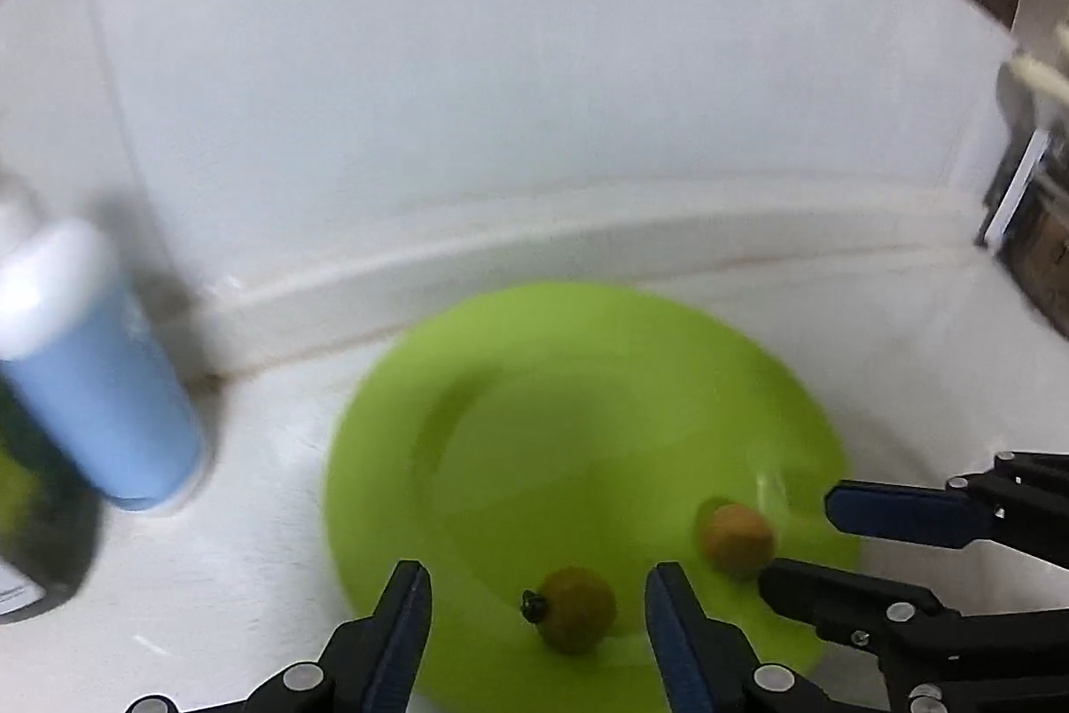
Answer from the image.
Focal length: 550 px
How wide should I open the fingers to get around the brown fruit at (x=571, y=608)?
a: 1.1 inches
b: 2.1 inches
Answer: a
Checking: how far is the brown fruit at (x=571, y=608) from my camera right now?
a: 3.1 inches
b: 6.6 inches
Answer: b
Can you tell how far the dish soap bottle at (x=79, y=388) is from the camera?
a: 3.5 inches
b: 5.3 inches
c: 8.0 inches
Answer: b
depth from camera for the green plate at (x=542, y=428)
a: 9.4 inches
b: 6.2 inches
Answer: a
